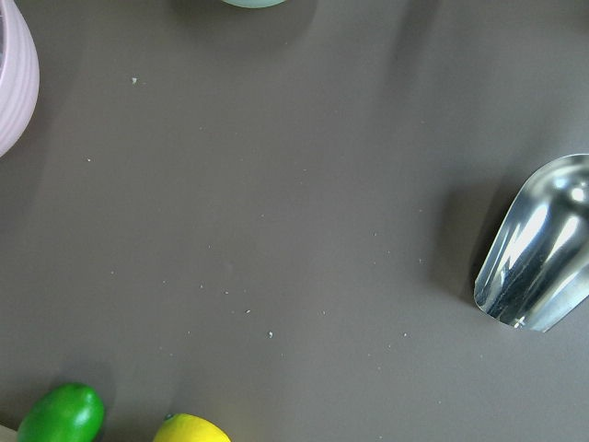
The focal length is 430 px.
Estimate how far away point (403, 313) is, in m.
0.36
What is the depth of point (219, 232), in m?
0.37
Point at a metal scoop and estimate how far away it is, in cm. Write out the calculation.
Position in the image: (532, 280)
Endpoints: (531, 176), (531, 329)
Apparent size = 329 - 176 = 153 px
Actual size ≈ 12.1 cm
Distance from the camera = focal length · actual size / apparent size = 430 · 12.1 / 153 = 34.0 cm
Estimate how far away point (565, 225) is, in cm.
34.1
